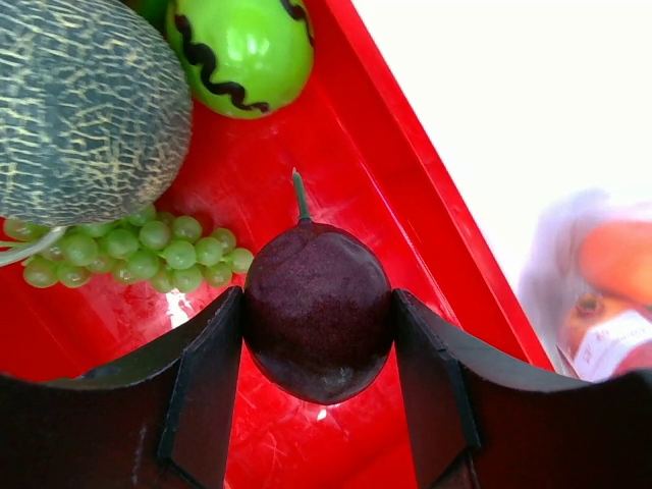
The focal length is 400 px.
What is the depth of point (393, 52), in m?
0.293
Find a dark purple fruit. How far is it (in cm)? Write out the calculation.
Position in the image: (318, 330)
Edge pixels: (283, 388), (353, 236)
Span in the image = sqrt((353 - 283)^2 + (388 - 236)^2) = 167 px
Real span: about 5.8 cm
Depth = focal length * real span / span in the image = 400 * 5.8 / 167 = 13.9 cm
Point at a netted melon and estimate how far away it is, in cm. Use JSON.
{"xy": [96, 104], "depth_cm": 15.7}
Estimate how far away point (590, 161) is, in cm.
32.9
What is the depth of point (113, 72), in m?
0.160
